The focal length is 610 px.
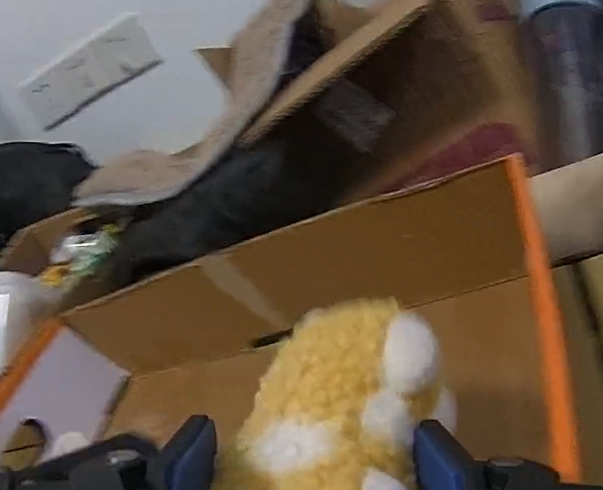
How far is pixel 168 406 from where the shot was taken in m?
0.376

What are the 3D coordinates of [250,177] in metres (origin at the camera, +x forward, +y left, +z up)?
(0.388, 0.033, 0.043)

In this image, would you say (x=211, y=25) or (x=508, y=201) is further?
(x=211, y=25)

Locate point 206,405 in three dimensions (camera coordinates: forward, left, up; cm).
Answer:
(35.7, 5.8, -9.6)

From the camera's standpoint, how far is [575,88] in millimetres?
387

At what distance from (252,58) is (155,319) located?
0.893 ft

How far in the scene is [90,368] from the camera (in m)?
0.406

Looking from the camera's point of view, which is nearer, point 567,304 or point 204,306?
point 567,304

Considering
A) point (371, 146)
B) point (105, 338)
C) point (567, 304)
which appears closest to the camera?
point (567, 304)

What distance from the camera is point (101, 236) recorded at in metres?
0.568

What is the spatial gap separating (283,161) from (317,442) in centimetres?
26.9

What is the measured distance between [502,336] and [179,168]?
31.0 centimetres

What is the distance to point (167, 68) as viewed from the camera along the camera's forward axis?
891mm

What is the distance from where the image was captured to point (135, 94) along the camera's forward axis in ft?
3.025

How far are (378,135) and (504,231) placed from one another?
208 mm

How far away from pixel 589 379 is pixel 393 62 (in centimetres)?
30.6

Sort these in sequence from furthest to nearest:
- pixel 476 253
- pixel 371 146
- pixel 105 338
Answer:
pixel 371 146, pixel 105 338, pixel 476 253

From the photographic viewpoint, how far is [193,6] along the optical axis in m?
0.834

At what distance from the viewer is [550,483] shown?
0.281ft

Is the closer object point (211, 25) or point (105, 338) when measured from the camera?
point (105, 338)

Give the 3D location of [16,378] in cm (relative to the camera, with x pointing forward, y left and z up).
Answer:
(36.1, 18.6, -8.4)

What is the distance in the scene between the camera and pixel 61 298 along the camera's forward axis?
1.469 ft

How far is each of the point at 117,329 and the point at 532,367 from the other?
274 millimetres
